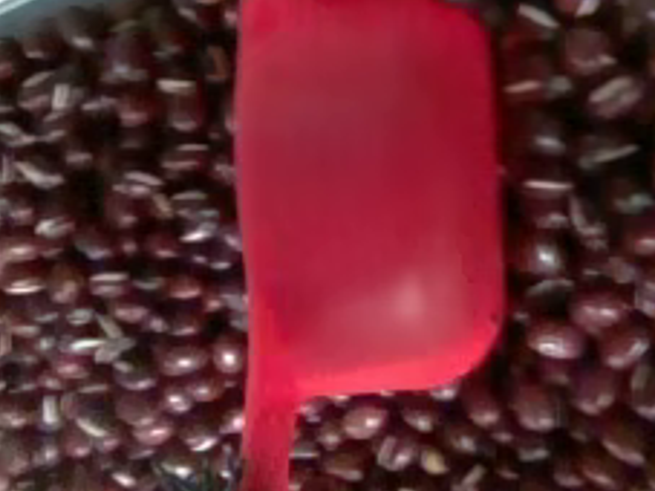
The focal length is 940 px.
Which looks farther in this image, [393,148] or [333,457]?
[333,457]

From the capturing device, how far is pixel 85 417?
157 millimetres

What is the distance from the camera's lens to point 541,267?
116mm

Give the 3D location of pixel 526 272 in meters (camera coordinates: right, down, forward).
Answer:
(0.024, 0.003, 0.117)

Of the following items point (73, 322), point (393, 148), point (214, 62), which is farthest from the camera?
point (73, 322)

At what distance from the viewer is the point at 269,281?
0.348 ft

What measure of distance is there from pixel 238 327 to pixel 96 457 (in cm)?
4.0

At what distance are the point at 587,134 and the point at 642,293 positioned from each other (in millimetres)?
20

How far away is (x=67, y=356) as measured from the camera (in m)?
0.155

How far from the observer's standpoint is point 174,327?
144 millimetres

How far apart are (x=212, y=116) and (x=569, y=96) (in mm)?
49

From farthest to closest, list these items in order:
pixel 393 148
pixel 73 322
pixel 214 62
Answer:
pixel 73 322
pixel 214 62
pixel 393 148

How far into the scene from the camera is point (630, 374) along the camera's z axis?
119 millimetres

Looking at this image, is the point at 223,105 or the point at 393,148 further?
the point at 223,105

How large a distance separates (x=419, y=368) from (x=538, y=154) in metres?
0.029

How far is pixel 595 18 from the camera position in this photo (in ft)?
0.339

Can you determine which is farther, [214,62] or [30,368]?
[30,368]

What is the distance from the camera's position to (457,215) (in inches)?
4.20

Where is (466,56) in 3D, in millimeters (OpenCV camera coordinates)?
(16, -22, 107)

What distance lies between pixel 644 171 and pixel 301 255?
0.040 meters

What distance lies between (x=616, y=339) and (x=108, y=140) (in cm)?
7.6

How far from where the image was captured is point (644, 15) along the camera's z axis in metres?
0.099

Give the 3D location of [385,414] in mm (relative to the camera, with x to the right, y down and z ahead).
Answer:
(8, 24, 138)
